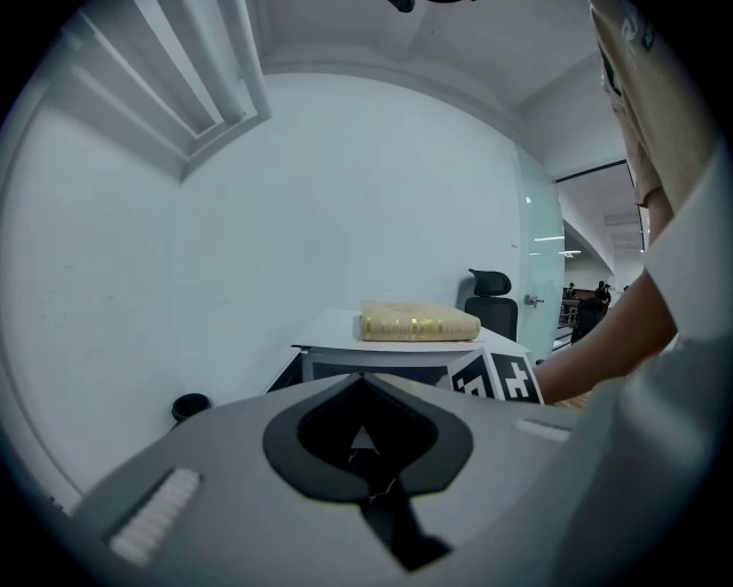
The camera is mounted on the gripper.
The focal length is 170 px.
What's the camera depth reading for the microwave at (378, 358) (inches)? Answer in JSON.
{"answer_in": 10.3}

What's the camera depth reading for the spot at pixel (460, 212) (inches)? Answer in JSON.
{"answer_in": 38.1}

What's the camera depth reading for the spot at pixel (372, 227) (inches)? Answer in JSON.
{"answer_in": 34.5}

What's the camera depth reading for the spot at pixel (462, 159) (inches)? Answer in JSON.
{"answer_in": 37.0}

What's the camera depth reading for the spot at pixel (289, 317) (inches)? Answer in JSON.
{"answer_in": 32.9}

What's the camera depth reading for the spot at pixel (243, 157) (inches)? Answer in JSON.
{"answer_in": 27.5}

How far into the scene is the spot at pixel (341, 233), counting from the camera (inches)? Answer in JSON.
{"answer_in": 33.4}

